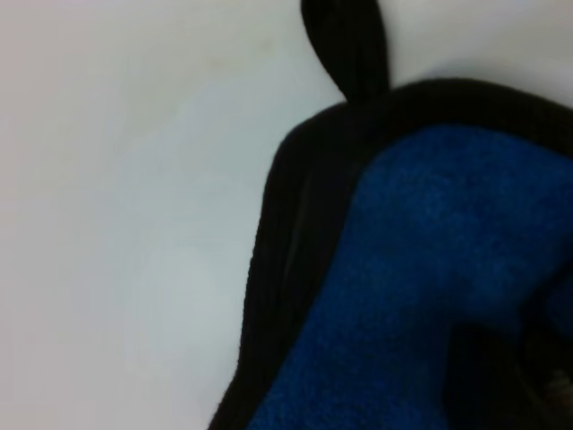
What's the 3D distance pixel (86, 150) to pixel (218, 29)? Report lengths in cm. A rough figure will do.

5 cm

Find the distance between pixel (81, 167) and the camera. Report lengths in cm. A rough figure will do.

15 cm

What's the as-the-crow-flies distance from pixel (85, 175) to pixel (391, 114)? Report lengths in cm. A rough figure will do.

8 cm

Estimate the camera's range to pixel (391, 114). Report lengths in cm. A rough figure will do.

13 cm

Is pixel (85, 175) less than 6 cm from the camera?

no

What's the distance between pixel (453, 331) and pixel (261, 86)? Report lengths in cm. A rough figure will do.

7 cm

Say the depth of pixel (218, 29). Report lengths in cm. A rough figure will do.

13 cm

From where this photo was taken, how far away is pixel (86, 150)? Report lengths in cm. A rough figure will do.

15 cm

